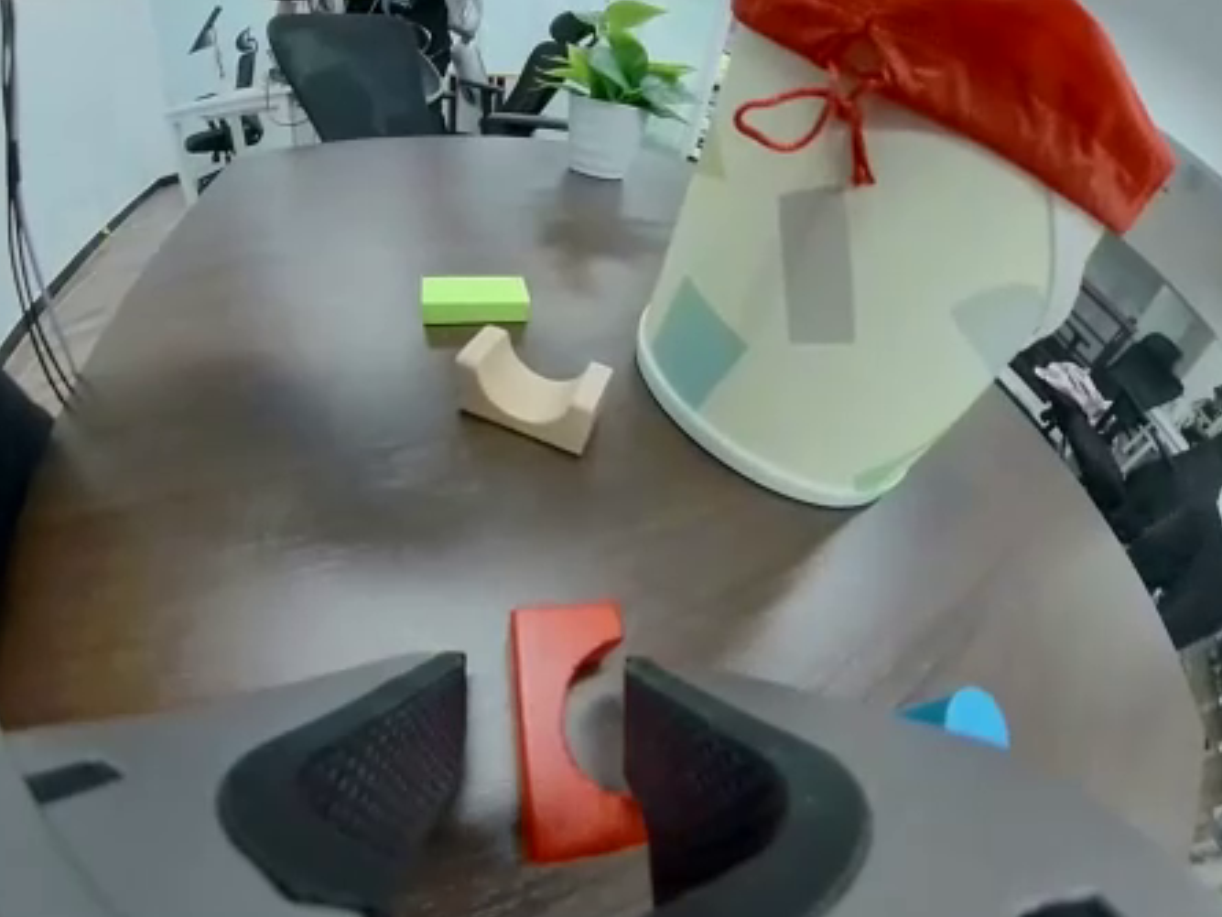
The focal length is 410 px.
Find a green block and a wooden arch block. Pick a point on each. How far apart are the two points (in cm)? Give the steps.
Green block: pixel (448, 297), depth ≈ 21.8 cm
Wooden arch block: pixel (503, 391), depth ≈ 17.6 cm
Gap across the image ≈ 7.1 cm
Depth gap = 21.8 − 17.6 = 4.2 cm
Distance = √(gap across the image² + depth gap²) = √(7.1² + 4.2²) = 8.2 cm
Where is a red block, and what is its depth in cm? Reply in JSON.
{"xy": [558, 811], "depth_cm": 8.5}
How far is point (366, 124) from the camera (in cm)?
78.9
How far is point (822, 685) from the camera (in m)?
0.124
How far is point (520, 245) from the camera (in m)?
0.307
